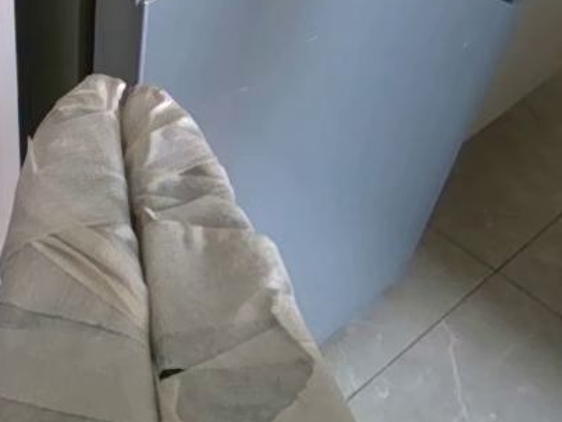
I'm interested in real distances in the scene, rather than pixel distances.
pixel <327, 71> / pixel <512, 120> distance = 101.2 cm
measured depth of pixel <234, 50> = 65.4 cm
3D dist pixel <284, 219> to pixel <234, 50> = 29.5 cm
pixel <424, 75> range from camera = 98.3 cm
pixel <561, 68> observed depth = 181.4 cm
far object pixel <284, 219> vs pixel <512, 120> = pixel <512, 120>
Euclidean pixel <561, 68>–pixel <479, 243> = 45.3 cm
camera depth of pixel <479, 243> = 154.2 cm
